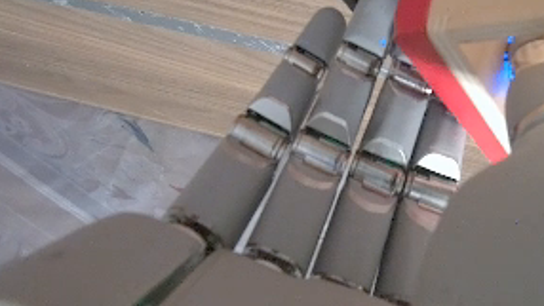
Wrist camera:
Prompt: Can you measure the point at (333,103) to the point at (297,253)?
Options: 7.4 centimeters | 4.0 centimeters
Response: 4.0 centimeters

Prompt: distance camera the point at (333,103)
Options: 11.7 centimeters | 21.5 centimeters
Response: 11.7 centimeters

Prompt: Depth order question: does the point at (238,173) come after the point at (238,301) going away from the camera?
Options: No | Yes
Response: Yes

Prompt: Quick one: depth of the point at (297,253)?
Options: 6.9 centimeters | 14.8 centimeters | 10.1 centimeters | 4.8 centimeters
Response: 10.1 centimeters

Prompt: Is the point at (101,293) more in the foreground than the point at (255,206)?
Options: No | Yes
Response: Yes

